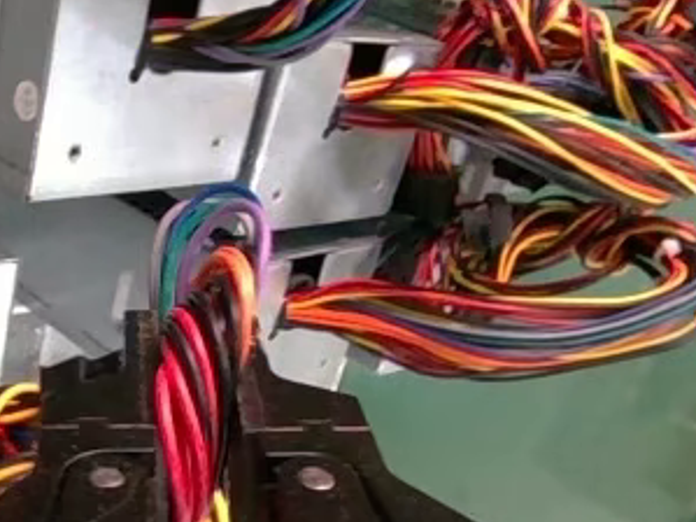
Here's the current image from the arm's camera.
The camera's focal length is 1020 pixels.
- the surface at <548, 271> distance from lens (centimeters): 43.6
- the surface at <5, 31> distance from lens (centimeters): 24.4
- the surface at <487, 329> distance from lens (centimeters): 34.2
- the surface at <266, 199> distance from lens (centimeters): 32.7
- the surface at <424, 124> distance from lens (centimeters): 33.6
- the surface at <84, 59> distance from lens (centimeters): 24.6
